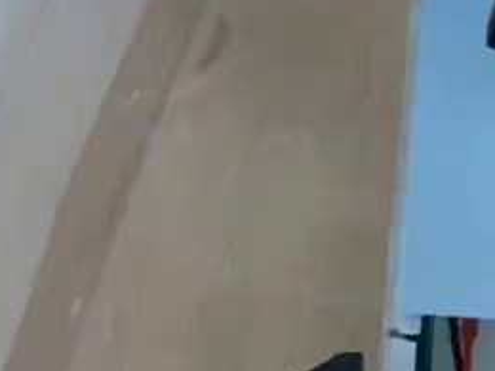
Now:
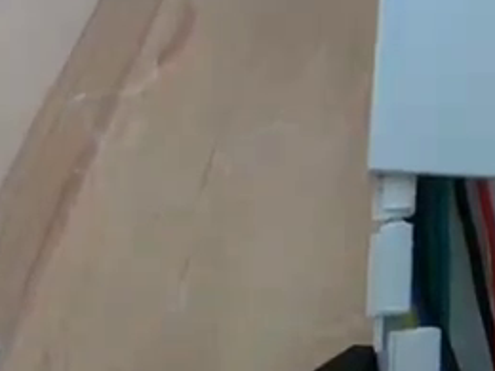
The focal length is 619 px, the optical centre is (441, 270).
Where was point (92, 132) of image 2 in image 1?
[145, 128]
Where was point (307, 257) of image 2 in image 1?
[324, 240]
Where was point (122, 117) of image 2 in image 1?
[171, 115]
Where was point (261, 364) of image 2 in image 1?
[289, 322]
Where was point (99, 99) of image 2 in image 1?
[150, 99]
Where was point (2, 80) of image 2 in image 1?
[66, 79]
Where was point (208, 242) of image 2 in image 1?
[245, 225]
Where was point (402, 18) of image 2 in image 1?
[424, 110]
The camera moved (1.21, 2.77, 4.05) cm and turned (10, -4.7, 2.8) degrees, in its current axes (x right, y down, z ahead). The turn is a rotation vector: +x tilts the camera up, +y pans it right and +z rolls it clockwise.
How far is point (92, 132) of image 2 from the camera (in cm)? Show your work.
Same point in image 1: (145, 128)
Lens distortion: small
Without the rotation = (145, 128) rotated by (-10, 4.7, -2.8) degrees = (207, 254)
Disparity in y = 254 - 132 = 122 px
Pixels from centre = 254 - 270 = -16 px
Depth = (focal length * move down - pixels from centre * move ahead) / disparity = (619 * 2.77 - (-16) * 4.05) / 122 = (1714.63 - (-64.8)) / 122 = 1779.43 / 122 = 14.6 cm
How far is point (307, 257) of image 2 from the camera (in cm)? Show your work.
Same point in image 1: (324, 240)
Lens distortion: small
Without the rotation = (324, 240) rotated by (-10, 4.7, -2.8) degrees = (377, 353)
Disparity in y = 353 - 257 = 96 px
Pixels from centre = 353 - 270 = 83 px
Depth = (focal length * move down - pixels from centre * move ahead) / disparity = (619 * 2.77 - 83 * 4.05) / 96 = (1714.63 - 336.15) / 96 = 1378.48 / 96 = 14.4 cm
